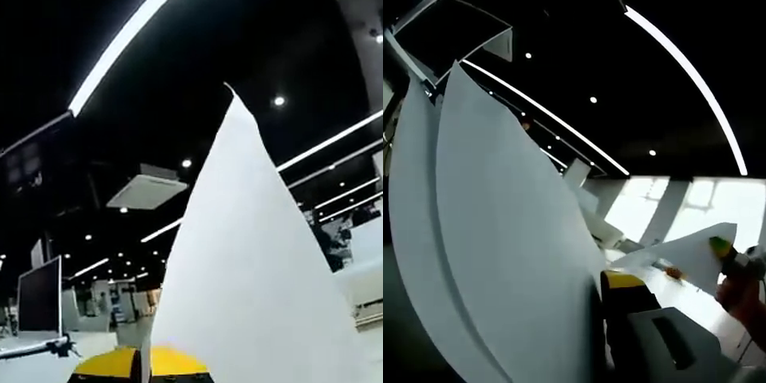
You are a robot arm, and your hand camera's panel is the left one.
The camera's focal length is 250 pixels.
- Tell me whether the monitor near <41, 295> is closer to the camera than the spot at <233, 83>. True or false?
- True.
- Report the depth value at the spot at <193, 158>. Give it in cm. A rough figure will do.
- About 374 centimetres.
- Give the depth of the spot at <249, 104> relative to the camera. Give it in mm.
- About 2991 millimetres.
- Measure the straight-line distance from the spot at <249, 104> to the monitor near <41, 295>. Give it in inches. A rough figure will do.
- About 118 inches.
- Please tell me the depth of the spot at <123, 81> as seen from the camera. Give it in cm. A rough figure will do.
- About 226 centimetres.
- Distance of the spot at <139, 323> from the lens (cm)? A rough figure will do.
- About 470 centimetres.
